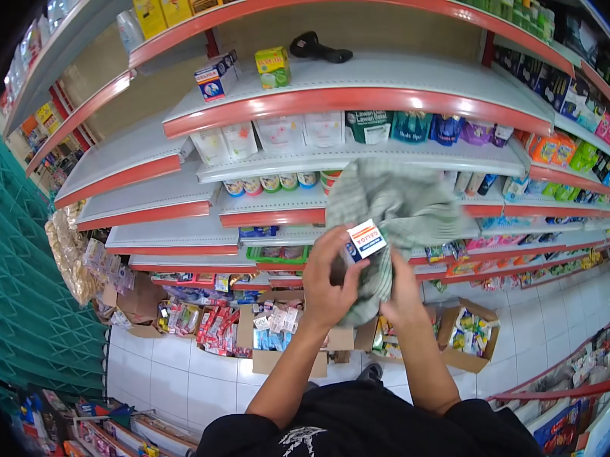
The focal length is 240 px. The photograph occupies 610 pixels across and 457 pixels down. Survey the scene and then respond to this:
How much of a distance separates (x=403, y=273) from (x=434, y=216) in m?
0.100

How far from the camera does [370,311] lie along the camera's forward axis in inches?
12.27

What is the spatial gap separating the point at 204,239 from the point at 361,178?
702 millimetres

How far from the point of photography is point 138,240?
2.979ft

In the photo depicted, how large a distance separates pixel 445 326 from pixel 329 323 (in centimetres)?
113.6

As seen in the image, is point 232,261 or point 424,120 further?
point 232,261

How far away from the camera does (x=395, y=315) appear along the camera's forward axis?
0.292 metres

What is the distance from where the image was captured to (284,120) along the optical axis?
458mm

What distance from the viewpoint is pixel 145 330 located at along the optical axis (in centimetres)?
140.2

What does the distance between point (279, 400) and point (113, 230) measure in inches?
49.79

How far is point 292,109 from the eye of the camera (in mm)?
439

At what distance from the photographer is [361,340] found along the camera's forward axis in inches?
45.60

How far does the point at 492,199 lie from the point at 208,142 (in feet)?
2.669

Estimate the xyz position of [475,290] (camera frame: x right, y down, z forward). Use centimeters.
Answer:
(112.5, 40.2, 121.0)

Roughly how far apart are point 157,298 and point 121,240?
63.0 cm

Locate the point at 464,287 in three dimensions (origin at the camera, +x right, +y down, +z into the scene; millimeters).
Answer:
(1029, 378, 1228)

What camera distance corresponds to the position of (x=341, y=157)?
485mm

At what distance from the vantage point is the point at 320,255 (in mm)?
266

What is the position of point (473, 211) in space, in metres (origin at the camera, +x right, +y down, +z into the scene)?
(0.593, -0.066, 0.669)
